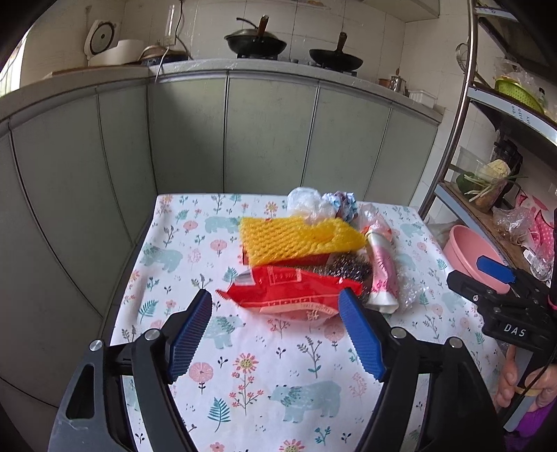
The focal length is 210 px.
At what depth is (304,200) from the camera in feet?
0.882

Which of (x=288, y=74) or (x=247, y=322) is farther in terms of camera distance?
(x=288, y=74)

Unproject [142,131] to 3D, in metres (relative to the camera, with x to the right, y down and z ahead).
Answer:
(-0.608, -0.475, 0.750)

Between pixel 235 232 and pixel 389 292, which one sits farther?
pixel 235 232

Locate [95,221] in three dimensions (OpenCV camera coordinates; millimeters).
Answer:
(-584, -49, 511)

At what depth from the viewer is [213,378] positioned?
0.155 metres

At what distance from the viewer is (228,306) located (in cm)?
21.7

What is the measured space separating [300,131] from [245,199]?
0.726 meters

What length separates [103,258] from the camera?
22.20 inches

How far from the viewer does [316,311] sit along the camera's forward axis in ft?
0.606

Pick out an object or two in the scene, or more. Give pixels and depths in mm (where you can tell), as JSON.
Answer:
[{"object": "yellow foam net", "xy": [296, 239]}, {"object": "pink paper cup", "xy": [383, 274], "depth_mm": 204}, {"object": "floral tablecloth", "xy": [264, 375], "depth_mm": 165}, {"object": "red snack bag", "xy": [288, 288], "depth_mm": 186}]

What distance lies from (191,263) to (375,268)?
216 mm

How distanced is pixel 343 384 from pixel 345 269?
118 millimetres

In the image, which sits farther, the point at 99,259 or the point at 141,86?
the point at 141,86

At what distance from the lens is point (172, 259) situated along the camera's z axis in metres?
0.251

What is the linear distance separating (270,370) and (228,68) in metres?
0.984

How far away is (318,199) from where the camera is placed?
27.3 cm

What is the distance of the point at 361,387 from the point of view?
15.8 centimetres
